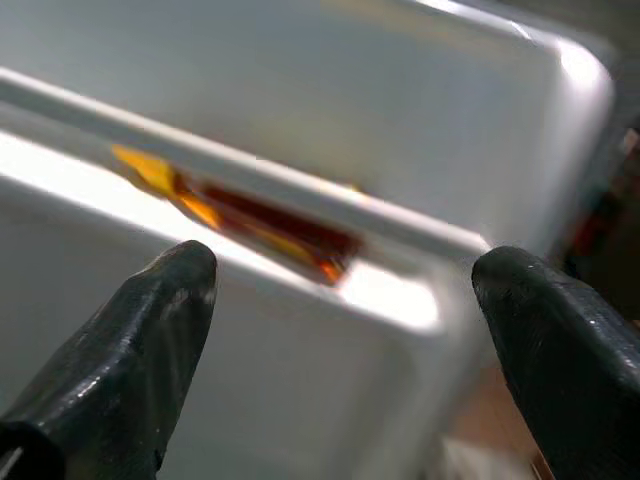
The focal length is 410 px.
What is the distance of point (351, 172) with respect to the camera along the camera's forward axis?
23.0 cm

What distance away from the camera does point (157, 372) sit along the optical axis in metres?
0.067

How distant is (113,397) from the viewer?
57 millimetres

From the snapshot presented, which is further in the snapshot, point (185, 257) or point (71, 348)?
point (185, 257)

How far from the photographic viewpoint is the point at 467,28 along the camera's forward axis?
0.194 m

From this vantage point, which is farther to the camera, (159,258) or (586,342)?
(159,258)

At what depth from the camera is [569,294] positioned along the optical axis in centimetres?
7.1

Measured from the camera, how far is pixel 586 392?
0.208 feet

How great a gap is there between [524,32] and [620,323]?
168 mm

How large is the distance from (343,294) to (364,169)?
0.235ft

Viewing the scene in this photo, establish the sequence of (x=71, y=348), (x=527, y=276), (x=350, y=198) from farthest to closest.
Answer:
(x=350, y=198), (x=527, y=276), (x=71, y=348)

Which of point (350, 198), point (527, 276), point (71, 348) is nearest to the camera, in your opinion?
point (71, 348)

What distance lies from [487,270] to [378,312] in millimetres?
106

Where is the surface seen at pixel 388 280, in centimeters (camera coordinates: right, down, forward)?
(3.3, 2.3, 19.8)

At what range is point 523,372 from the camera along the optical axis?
0.079 meters

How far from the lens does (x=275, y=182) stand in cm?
18.1

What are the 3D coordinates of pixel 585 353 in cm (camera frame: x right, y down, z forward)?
(4.2, 1.9, 6.4)

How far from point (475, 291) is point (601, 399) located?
0.144 feet

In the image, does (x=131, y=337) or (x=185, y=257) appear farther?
(x=185, y=257)

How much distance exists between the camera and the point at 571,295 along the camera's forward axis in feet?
0.233

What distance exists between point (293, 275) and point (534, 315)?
5.57 inches

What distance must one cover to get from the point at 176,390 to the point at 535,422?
0.219ft

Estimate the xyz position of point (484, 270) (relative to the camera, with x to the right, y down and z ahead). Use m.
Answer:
(0.040, 0.009, 0.099)
